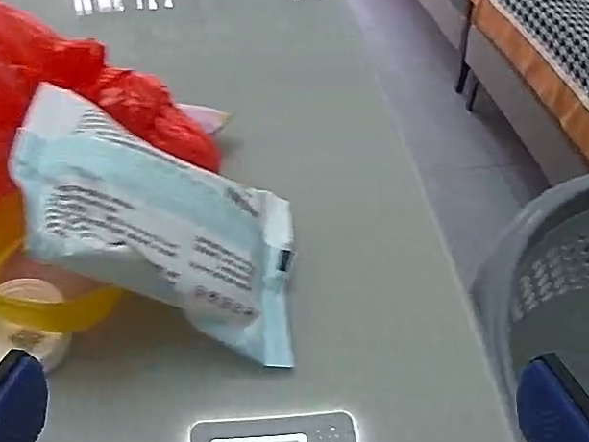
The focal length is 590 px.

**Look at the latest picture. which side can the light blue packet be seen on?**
Left

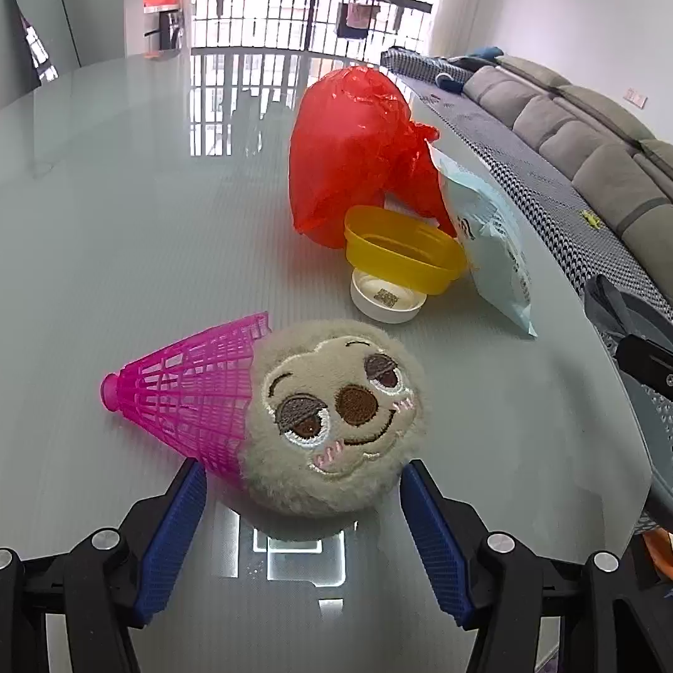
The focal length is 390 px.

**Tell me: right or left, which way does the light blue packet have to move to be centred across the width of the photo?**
Left

